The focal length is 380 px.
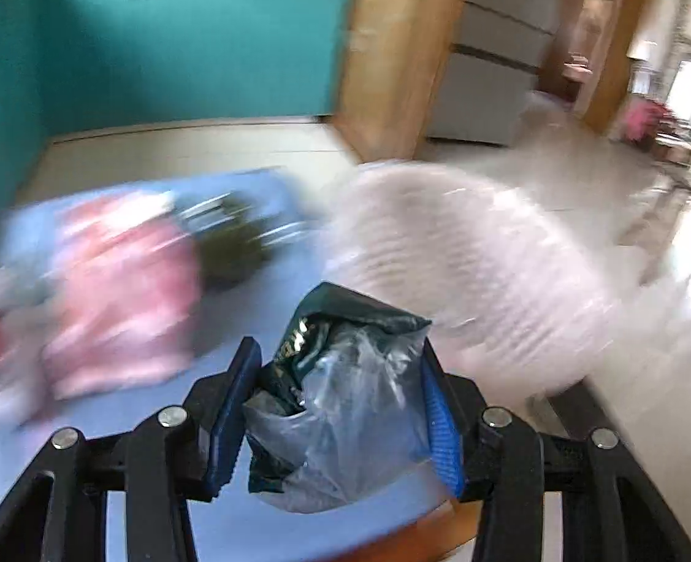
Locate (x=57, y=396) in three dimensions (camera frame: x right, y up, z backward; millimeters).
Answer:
(-198, -85, -197)

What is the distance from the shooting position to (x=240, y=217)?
32.4cm

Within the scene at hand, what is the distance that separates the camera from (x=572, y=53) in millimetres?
3275

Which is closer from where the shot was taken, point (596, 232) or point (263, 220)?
point (263, 220)

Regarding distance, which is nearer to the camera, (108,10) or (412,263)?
(412,263)

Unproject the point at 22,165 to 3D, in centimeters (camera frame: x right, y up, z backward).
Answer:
(-110.7, 36.9, -89.0)

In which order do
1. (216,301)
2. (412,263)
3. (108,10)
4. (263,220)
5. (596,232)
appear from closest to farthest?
(216,301) → (263,220) → (412,263) → (108,10) → (596,232)

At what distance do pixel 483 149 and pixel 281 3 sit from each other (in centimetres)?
122.7

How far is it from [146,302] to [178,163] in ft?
3.887

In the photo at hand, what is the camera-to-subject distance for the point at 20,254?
27.1 cm

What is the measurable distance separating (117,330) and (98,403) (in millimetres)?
58

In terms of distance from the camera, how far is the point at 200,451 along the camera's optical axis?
6.8 centimetres

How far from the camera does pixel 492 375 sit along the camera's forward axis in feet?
0.732

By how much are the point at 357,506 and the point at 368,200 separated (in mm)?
273

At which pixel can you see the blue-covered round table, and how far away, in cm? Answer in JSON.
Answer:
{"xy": [251, 526], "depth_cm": 17.2}

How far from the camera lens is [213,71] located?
1268 millimetres

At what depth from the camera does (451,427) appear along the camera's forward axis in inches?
3.05

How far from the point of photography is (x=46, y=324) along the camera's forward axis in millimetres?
193
